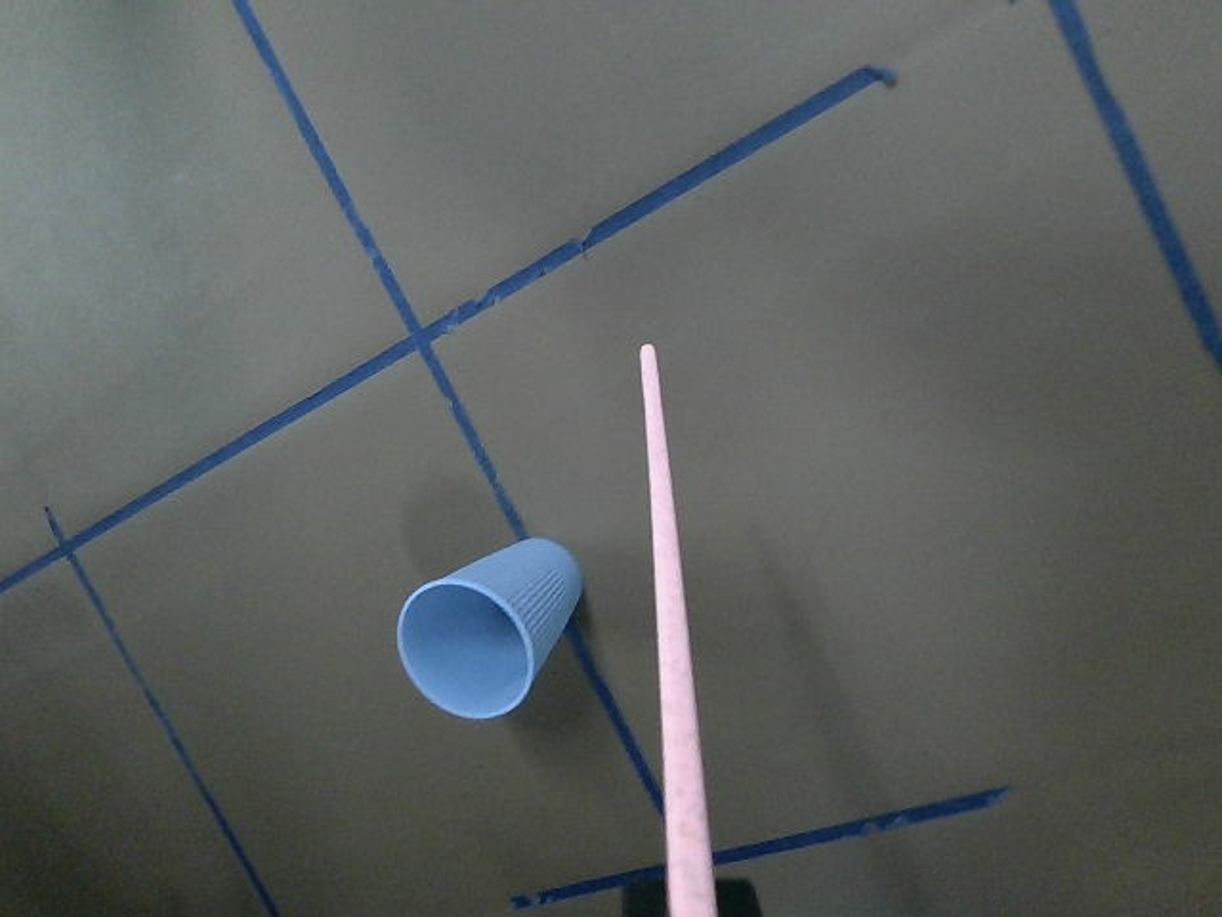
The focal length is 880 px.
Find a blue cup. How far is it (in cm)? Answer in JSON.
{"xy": [482, 629], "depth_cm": 54.9}
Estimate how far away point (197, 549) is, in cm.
68.0
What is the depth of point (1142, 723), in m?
0.471
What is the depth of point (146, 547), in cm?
69.9
